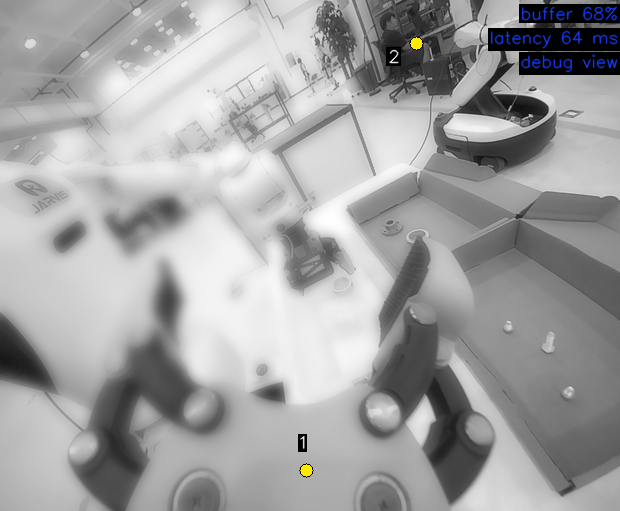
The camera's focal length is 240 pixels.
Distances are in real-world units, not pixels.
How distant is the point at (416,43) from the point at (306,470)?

528.9 cm

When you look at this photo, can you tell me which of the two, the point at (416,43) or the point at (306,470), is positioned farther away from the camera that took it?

the point at (416,43)

